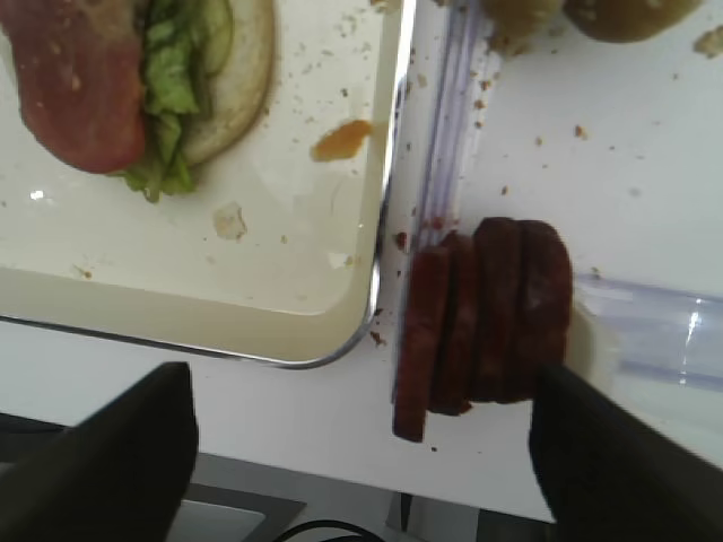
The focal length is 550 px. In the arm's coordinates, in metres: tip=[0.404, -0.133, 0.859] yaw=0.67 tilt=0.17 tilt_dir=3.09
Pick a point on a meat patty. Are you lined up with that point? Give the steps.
Meat patty: at (425, 299)
Going straight down, the gripper lands at: (393, 279)
Gap right in the image ≈ 0.012 m
Gap up in the image ≈ 0.015 m, ignoring height (the point only appears below the landing spot because of the viewpoint)
Image right, in the arm's axes = (cos(yaw), sin(yaw)) = (cos(0.67), sin(0.67)) = (0.784, 0.621)
Image up, in the arm's axes = (-sin(yaw), cos(yaw)) = (-0.621, 0.784)
Move = gap right × image right + gap up × image up = 0.012 × (0.784, 0.621) + 0.015 × (-0.621, 0.784) = (0.000, 0.019) m
Goal = tip + move = (0.404, -0.133) + (0.000, 0.019) = (0.404, -0.114) m
Distance to move = √(0.000² + 0.019²) = 0.019 m
Lined up (within 0.02 m)? 0.019 < 0.02, so yes
